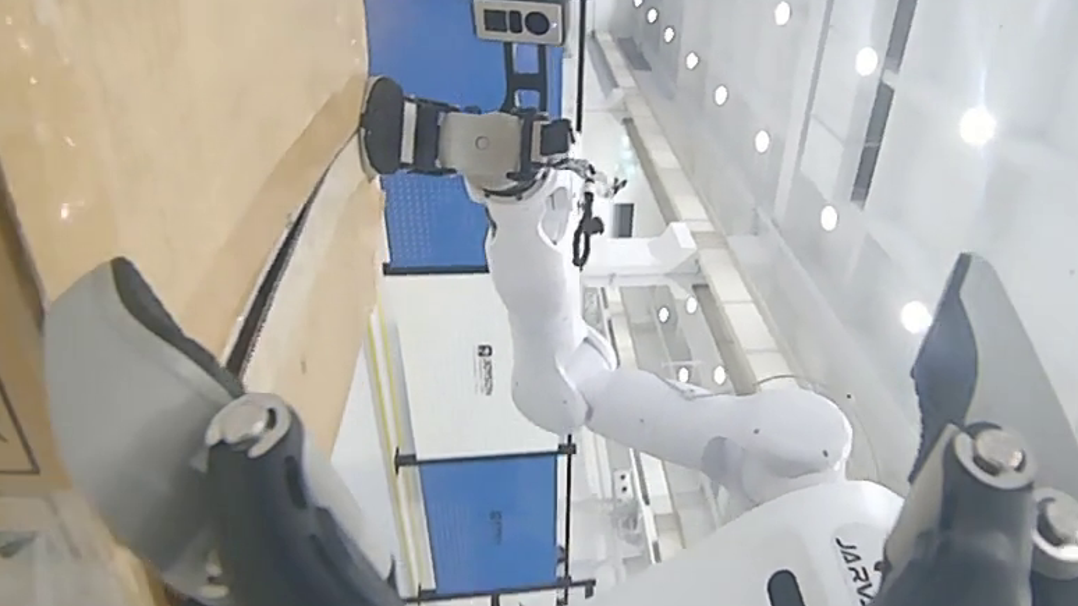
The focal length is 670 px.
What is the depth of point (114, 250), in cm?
13.1
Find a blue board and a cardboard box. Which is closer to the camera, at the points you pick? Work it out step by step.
Blue board: at (490, 514), depth: about 398.9 cm
Cardboard box: at (34, 80), depth: about 10.5 cm
Depths: 10.5 < 398.9
Answer: cardboard box
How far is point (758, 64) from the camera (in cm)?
697.7
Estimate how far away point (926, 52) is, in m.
5.256
